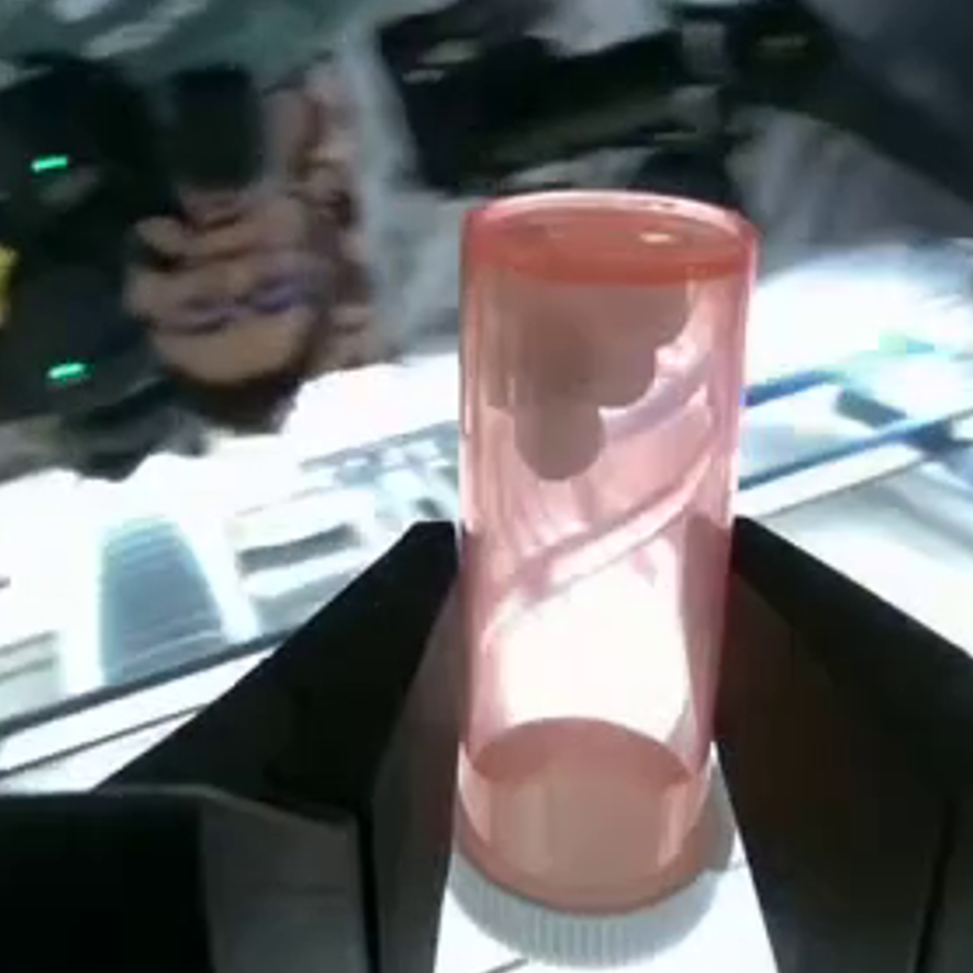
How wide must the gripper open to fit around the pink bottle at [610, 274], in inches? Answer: About 0.9in
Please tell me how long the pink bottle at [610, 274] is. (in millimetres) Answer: About 61mm
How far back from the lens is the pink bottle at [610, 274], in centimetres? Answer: About 8.6cm
